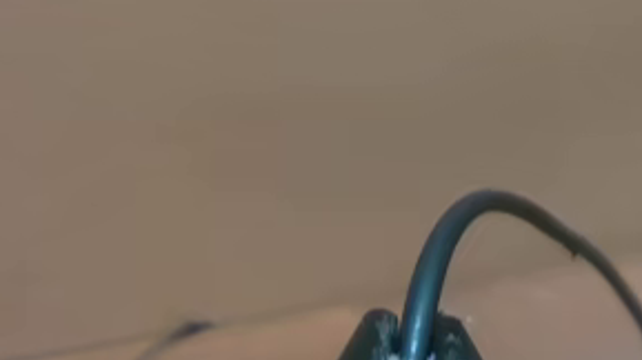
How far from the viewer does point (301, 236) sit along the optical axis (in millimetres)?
701

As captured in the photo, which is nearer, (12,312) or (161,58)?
(161,58)

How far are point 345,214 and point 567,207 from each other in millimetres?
205

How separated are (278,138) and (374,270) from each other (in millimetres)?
172

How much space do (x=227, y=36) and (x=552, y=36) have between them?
0.258m

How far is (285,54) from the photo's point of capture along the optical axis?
58.3 centimetres

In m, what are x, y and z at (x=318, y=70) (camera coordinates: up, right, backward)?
(0.090, -0.001, -0.588)

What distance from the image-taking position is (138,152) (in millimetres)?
659

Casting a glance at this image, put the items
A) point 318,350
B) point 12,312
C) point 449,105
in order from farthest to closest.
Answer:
point 12,312 > point 318,350 > point 449,105

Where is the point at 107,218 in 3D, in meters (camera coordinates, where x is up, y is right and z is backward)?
(-0.033, -0.194, -0.711)

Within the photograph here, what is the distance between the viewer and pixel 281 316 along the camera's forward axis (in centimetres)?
75.4

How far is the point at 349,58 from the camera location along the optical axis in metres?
0.579

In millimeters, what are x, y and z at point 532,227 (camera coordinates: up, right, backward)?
(-45, 200, -671)

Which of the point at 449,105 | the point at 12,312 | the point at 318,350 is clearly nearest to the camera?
the point at 449,105

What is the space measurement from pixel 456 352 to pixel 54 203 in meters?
0.676

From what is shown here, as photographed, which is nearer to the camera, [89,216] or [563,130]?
[563,130]

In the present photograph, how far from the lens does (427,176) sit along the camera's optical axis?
64.3 cm

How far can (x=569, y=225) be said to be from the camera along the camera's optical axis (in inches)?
26.00

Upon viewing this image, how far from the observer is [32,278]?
76.7 centimetres

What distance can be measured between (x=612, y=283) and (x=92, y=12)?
505 millimetres

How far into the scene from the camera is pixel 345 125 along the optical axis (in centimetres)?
61.8

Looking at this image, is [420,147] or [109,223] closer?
[420,147]

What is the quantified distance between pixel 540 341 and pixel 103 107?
0.426m
